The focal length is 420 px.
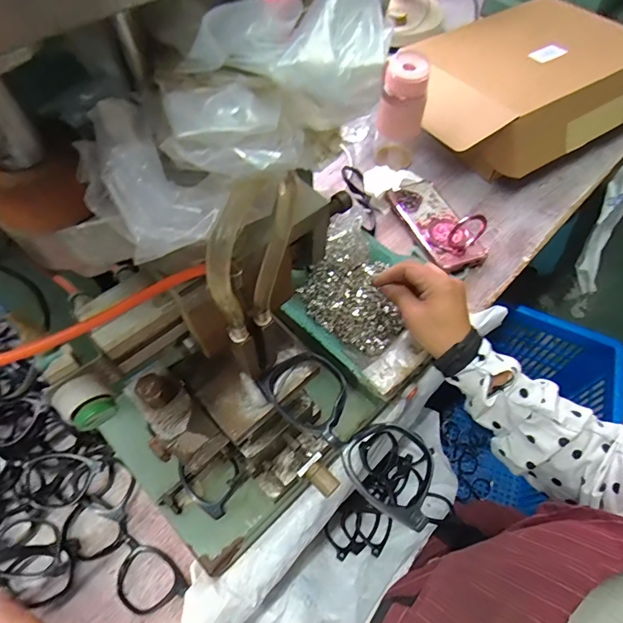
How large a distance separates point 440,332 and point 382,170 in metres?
0.348

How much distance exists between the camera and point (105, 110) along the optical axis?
5.01 inches

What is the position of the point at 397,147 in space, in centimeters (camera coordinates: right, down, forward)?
(13.8, -26.0, 67.3)

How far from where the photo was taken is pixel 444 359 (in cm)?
39.1

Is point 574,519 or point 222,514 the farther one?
point 222,514

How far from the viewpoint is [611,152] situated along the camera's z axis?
733mm

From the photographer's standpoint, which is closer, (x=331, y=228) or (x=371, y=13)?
(x=371, y=13)

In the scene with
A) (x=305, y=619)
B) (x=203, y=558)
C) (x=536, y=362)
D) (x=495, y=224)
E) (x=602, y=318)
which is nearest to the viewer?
(x=203, y=558)

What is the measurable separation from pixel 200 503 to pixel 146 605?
0.104 metres

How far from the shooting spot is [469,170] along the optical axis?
0.695m

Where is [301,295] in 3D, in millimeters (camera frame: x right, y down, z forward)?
(-10, -18, 478)

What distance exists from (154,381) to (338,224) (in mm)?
292

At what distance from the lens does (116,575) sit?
0.381 meters

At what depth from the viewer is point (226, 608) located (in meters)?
0.368

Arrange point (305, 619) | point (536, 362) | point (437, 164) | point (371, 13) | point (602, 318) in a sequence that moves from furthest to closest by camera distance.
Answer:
point (602, 318) → point (536, 362) → point (437, 164) → point (305, 619) → point (371, 13)

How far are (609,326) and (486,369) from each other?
1.388m

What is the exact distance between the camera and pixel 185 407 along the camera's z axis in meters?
0.276

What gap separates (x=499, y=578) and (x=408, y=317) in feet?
0.732

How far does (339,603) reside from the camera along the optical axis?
472 millimetres

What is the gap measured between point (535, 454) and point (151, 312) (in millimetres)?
350

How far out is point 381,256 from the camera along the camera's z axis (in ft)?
1.659

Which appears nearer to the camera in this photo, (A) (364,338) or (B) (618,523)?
(B) (618,523)

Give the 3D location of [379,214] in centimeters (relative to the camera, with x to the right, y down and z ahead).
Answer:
(10.3, -14.5, 63.0)
